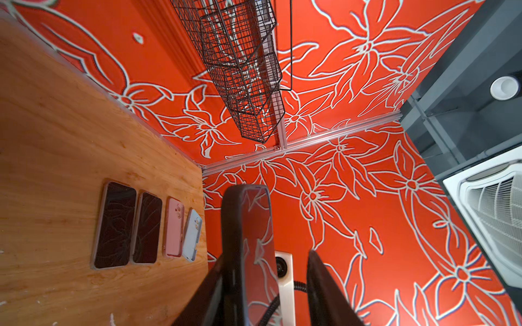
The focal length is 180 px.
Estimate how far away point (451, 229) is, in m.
0.653
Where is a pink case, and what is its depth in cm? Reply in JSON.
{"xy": [174, 214], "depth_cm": 54.6}
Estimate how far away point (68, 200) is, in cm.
29.4
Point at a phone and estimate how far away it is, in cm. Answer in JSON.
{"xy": [111, 254], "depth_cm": 33.4}
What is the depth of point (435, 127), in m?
2.389
